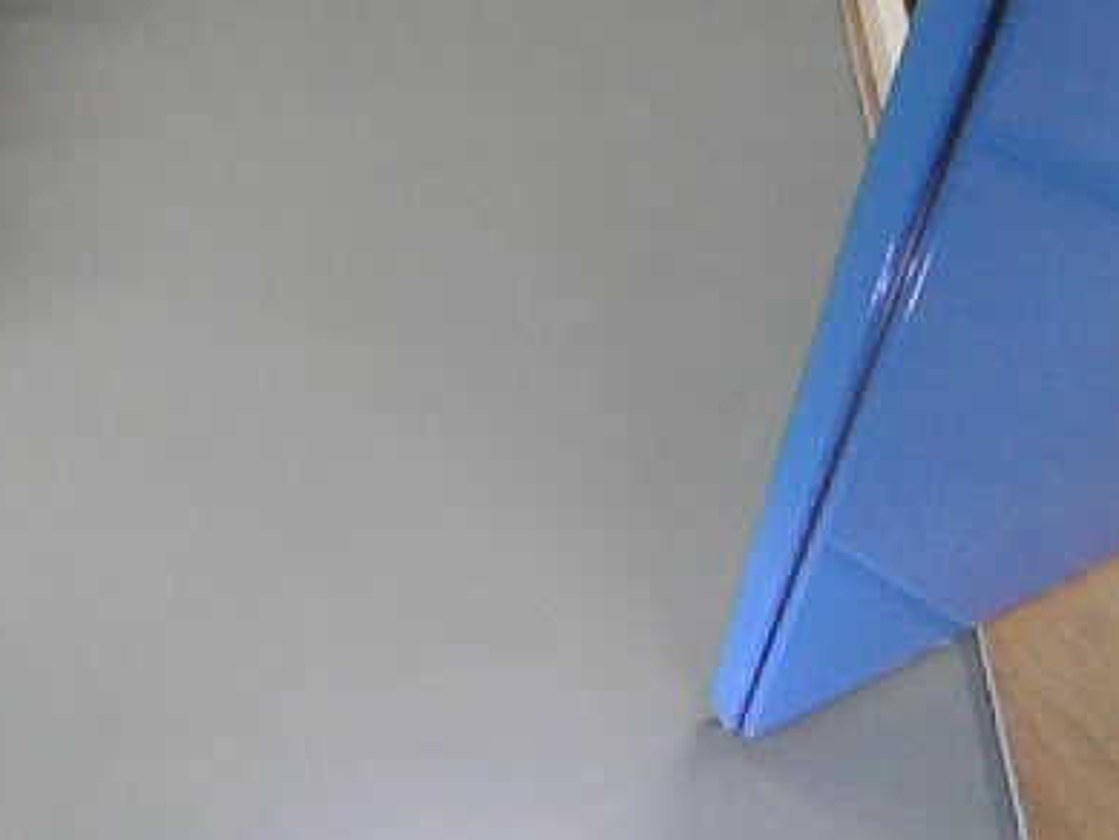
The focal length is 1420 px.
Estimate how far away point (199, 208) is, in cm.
172.1
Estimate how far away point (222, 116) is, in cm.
181.0
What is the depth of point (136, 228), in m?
1.687
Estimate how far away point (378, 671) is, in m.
1.343
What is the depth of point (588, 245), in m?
1.683
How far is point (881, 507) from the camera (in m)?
0.990
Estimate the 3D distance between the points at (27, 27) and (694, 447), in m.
1.090
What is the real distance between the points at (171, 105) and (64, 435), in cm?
50.0
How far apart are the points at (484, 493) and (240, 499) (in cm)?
25.3
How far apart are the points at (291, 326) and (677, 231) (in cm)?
46.9
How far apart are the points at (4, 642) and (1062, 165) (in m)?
1.088
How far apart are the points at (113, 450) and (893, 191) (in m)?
1.002
